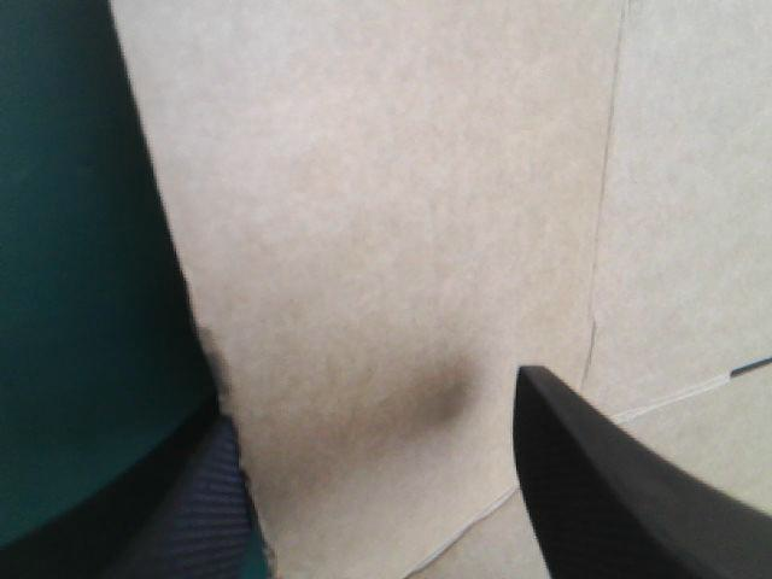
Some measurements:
Input: How do I get my jaws over to the board at (386, 217)? Need all three directions. In cm, please. A rough figure will do. Format: JSON Positive means right and up and forward.
Output: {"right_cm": 0, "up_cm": 4, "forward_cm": 1}
